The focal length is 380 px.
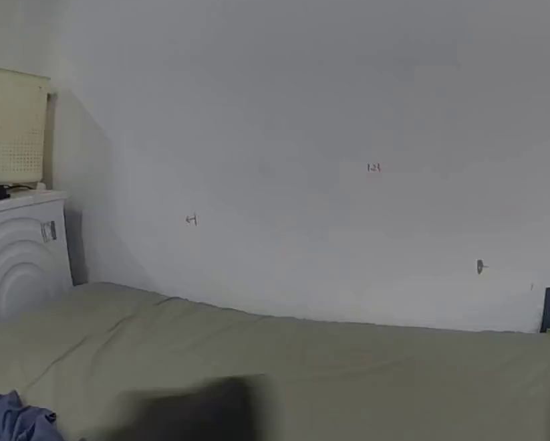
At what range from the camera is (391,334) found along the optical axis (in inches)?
39.34

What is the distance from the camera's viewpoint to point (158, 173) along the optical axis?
141.3cm

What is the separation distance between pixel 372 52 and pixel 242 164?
54.4 centimetres

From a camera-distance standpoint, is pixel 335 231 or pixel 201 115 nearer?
pixel 335 231

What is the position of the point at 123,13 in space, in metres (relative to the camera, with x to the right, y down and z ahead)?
(-0.702, -0.826, 1.421)

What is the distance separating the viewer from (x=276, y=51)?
1172mm

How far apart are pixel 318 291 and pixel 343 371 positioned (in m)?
0.406

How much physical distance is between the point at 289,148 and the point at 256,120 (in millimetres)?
149

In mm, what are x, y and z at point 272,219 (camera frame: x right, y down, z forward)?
(-9, -2, 1247)

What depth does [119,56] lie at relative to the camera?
144.5cm

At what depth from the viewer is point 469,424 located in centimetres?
56.9

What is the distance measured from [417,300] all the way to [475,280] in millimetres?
192

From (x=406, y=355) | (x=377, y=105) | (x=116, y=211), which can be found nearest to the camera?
(x=406, y=355)

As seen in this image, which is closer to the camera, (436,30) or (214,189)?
(436,30)

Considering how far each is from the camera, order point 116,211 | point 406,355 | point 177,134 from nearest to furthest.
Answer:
point 406,355
point 177,134
point 116,211

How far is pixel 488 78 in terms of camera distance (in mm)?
925

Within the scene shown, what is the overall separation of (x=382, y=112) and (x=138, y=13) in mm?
1092

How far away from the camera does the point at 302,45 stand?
1.135 metres

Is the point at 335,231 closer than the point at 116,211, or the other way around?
the point at 335,231

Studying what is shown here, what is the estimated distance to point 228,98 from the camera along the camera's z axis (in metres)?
1.259

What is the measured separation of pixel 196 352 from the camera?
950mm

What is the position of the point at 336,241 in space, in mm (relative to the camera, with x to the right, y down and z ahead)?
(189, 67, 1171)

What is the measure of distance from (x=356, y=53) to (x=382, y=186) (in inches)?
16.43
